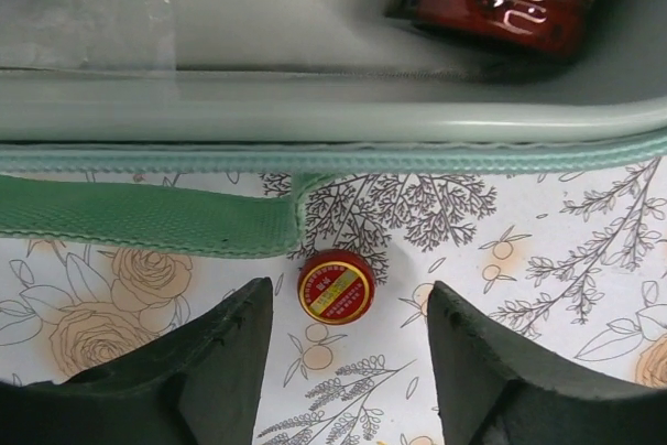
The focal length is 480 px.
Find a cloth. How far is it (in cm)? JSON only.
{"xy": [642, 262], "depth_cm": 16.5}
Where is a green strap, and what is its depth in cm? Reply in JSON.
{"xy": [168, 220], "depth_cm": 9.6}
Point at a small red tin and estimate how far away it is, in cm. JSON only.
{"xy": [337, 277], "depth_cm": 15.6}
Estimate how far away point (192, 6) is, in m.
0.12
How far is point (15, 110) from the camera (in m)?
0.06
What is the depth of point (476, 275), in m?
0.17
